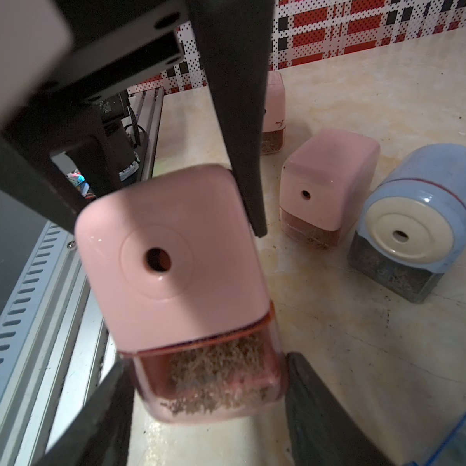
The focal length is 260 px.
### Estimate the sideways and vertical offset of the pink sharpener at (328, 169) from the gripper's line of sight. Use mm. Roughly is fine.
91 mm right, 38 mm up

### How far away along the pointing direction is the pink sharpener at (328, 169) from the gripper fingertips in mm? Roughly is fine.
134 mm

